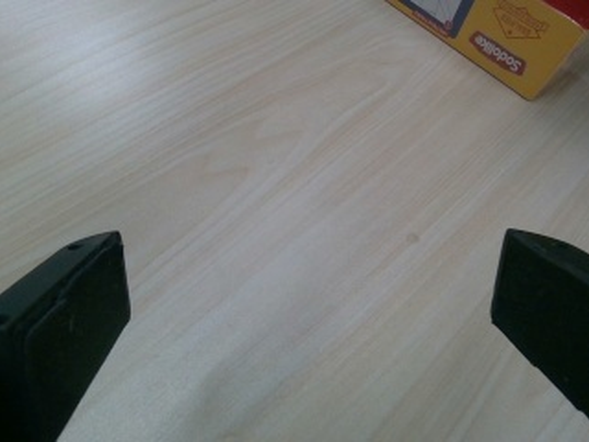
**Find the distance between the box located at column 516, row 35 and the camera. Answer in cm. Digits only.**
25.1

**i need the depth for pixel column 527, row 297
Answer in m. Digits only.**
0.086

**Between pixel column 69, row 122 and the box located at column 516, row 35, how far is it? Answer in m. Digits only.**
0.271

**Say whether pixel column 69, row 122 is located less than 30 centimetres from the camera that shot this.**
yes

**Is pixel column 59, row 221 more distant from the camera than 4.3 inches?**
yes

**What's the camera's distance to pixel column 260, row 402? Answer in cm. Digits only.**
16.0

